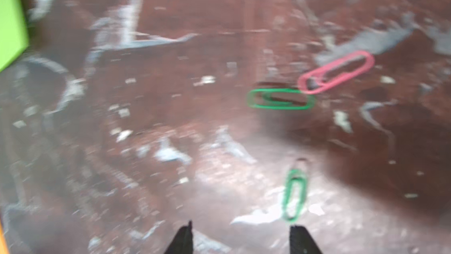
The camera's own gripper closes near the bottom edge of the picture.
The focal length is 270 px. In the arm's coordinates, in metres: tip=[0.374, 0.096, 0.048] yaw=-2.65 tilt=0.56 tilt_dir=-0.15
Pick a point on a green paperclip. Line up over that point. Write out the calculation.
Green paperclip: pixel (295, 196)
Spot straight below the gripper: (277, 191)
Gap right in the image ≈ 0.009 m
Gap up in the image ≈ 0.000 m
Image right, in the arm's axes = (cos(yaw), sin(yaw)) = (cos(-2.65), sin(-2.65)) = (-0.882, -0.472)
Image up, in the arm's axes = (-sin(yaw), cos(yaw)) = (0.472, -0.882)
Move = gap right * image right + gap up * image up = 0.009 * (-0.882, -0.472) + 0.000 * (0.472, -0.882) = (-0.008, -0.004) m
New position = tip + move = (0.374, 0.096) + (-0.008, -0.004) = (0.366, 0.092) m
Distance to move = sqrt((-0.008)^2 + (-0.004)^2) = 0.009 m
Already lined up (within 0.02 m)? 0.009 < 0.02, so yes
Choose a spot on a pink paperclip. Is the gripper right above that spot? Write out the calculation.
Pink paperclip: pixel (337, 71)
Spot straight below the gripper: (277, 191)
Gap right in the image ≈ 0.024 m
Gap up in the image ≈ 0.054 m
Image right, in the arm's axes = (cos(yaw), sin(yaw)) = (cos(-2.65), sin(-2.65)) = (-0.882, -0.472)
Image up, in the arm's axes = (-sin(yaw), cos(yaw)) = (0.472, -0.882)
Move = gap right * image right + gap up * image up = 0.024 * (-0.882, -0.472) + 0.054 * (0.472, -0.882) = (0.004, -0.059) m
New position = tip + move = (0.374, 0.096) + (0.004, -0.059) = (0.378, 0.037) m
Distance to move = sqrt(0.004^2 + (-0.059)^2) = 0.059 m
Lined up (within 0.02 m)? 0.059 >= 0.02, so no
